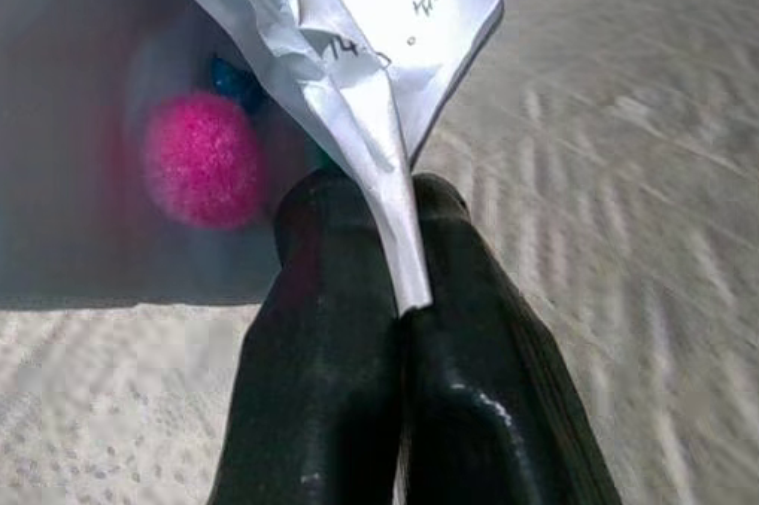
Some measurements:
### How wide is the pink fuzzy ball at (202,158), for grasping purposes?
about 2.0 centimetres

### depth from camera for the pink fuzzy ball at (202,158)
about 9.7 centimetres

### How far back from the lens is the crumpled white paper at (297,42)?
about 8.5 centimetres

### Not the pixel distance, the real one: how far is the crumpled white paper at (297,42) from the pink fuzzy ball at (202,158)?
about 2.6 centimetres

